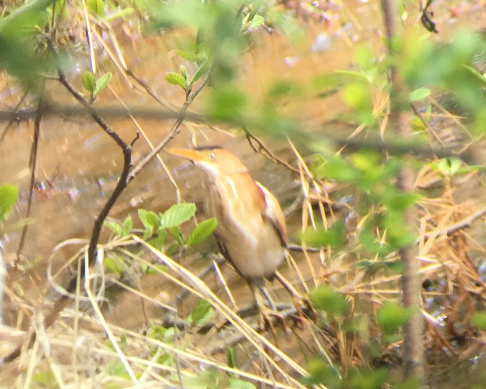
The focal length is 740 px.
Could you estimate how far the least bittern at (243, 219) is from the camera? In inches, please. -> ~39.4 in
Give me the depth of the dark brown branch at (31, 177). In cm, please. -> ~80.9 cm
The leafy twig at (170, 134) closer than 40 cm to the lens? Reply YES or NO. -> NO
